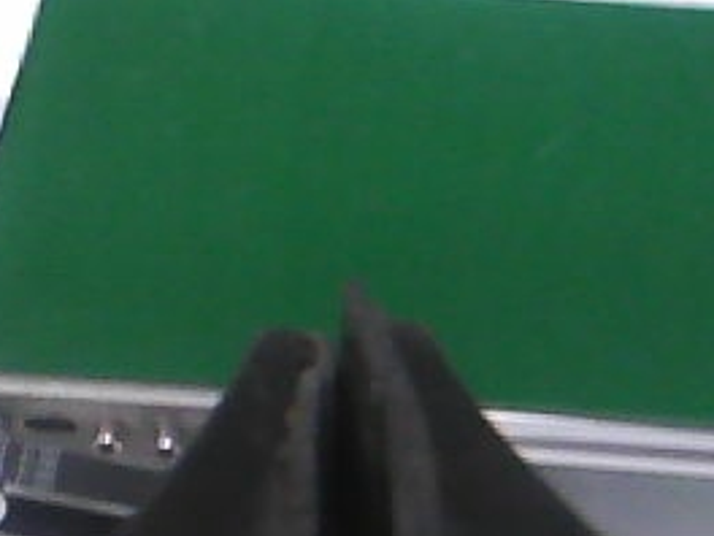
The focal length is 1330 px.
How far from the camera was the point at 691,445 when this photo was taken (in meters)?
0.323

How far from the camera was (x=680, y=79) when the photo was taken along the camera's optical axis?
15.36 inches

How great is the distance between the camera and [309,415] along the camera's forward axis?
0.313 feet

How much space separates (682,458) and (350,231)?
98 mm

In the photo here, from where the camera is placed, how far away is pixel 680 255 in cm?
35.1

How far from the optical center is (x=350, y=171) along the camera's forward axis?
360 mm

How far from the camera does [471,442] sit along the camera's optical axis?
0.300 feet

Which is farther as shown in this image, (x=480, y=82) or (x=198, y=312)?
(x=480, y=82)

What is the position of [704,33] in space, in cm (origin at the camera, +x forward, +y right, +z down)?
(40.3, 10.6, -7.1)

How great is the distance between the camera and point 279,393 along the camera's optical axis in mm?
98

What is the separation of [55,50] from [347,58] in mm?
85

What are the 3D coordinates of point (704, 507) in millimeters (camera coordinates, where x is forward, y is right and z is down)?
(345, 87, 59)

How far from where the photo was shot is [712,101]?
38.6cm

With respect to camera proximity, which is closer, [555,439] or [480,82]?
[555,439]

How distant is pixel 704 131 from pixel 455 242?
0.086 metres

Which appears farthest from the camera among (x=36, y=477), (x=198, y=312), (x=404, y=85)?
(x=404, y=85)

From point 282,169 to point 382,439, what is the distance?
270 millimetres

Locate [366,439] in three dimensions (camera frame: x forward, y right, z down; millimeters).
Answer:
(97, 1, 12)

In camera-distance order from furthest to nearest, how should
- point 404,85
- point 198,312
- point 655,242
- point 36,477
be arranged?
point 404,85, point 655,242, point 198,312, point 36,477

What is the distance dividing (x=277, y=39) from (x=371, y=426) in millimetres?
304

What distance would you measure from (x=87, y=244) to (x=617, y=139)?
0.149 metres

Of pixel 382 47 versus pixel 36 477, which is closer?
pixel 36 477

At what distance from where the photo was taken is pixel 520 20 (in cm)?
40.0
